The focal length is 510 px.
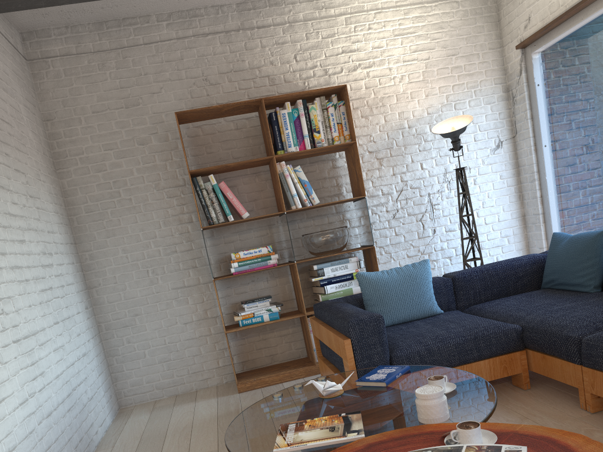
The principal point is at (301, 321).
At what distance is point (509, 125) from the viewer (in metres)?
4.62

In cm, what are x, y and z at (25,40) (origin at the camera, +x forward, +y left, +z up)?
(390, 210, 213)

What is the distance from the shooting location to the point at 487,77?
4.53 m

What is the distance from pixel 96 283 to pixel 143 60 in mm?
1812

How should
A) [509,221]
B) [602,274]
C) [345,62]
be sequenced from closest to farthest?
[602,274] < [345,62] < [509,221]

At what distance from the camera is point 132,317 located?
4292 mm

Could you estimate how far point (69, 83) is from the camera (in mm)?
3985

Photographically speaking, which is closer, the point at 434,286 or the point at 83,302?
the point at 434,286

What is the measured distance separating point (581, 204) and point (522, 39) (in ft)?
4.79

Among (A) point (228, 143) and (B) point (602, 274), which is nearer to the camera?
(B) point (602, 274)

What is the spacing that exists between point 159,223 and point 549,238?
3367 mm

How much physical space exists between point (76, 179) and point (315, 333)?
2.30 meters

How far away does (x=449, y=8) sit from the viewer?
4.39m

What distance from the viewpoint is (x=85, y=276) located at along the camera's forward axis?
4187mm

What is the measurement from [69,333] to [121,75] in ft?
6.91

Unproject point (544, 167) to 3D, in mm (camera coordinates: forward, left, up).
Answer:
(4382, -2073, 1317)

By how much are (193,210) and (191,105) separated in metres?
0.84

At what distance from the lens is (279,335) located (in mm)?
4521

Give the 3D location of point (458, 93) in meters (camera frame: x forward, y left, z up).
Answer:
(4.50, -1.38, 2.00)

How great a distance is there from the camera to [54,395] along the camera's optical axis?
9.64 ft

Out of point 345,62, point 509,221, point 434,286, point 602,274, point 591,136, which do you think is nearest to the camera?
point 602,274

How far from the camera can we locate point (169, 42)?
4066mm

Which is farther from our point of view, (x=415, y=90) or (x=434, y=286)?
(x=415, y=90)
